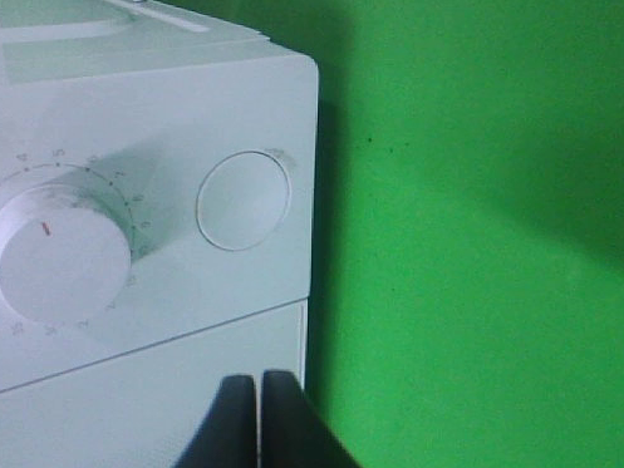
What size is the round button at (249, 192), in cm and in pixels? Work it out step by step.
Actual size ≈ 3.5 cm
Opposite edges: (206, 239), (278, 162)
Apparent size = √((278 − 206)² + (239 − 162)²) = 105 px
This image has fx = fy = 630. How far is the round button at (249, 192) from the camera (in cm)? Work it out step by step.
Distance = focal length × actual size / apparent size = 630 × 3.5 / 105 = 21.0 cm
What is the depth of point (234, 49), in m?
0.206
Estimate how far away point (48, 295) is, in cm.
17.5
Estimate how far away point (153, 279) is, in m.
0.204
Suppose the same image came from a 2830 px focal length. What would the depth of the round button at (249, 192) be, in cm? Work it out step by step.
Distance = focal length × actual size / apparent size = 2830 × 3.5 / 105 = 94.3 cm
